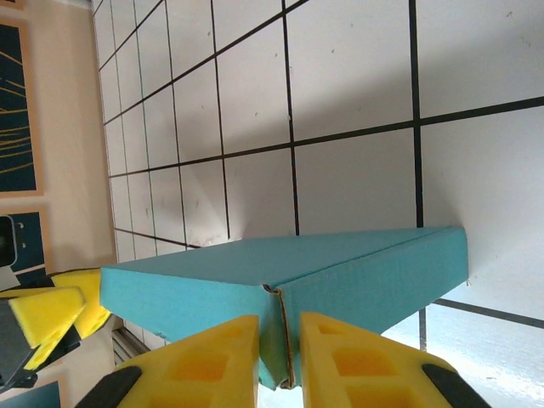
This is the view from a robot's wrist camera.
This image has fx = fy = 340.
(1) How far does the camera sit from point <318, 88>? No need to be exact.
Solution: 9 inches.
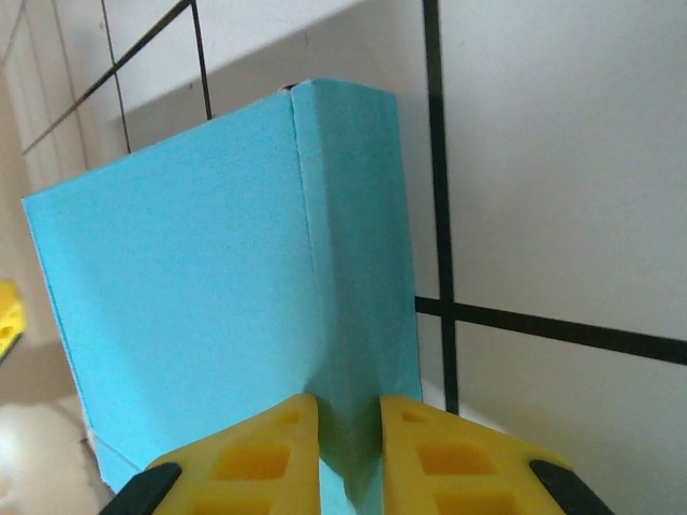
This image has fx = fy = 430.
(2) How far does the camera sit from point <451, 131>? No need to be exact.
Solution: 3 inches.
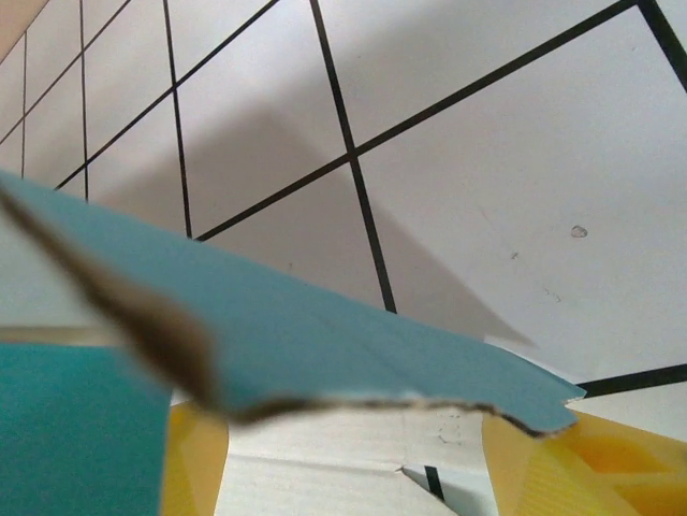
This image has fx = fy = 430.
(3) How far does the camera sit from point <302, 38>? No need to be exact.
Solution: 8 inches.
